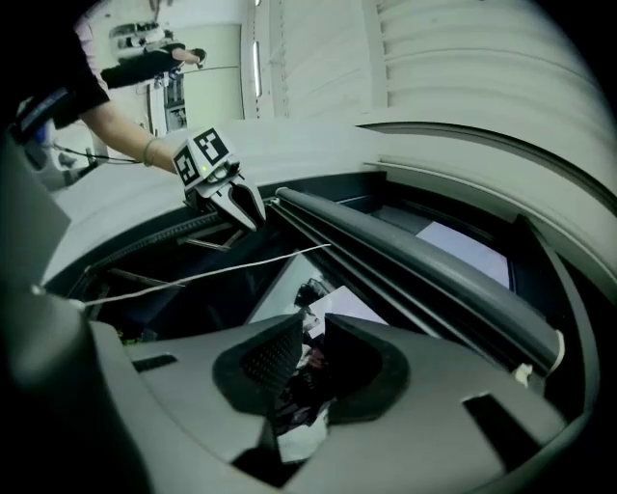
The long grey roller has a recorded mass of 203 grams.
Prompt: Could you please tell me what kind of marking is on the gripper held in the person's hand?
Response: It has black-and-white square patterns that look like fiducial markers.

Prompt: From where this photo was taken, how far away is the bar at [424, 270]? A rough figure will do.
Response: Approximately 14 cm.

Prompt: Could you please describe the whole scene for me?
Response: A wide-angle view from a gripper looks toward a dark open space with a long grey roller lying across it. A person's arm reaches in from the left with another gripper, and a thin pale cord stretches across the view. Another person and pale walls can be seen in the background.

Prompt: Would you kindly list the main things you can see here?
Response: Two grippers, a person's arm, a long grey roller, a pale cord, another person in the background

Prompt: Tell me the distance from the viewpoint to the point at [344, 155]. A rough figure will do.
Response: Depth: 64 cm.

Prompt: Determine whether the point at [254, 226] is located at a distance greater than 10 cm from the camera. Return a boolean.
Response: True

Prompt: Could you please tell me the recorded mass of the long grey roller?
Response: The recorded mass of the long grey roller is 203 grams.

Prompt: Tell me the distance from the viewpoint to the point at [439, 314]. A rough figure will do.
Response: It's about 12 cm away.

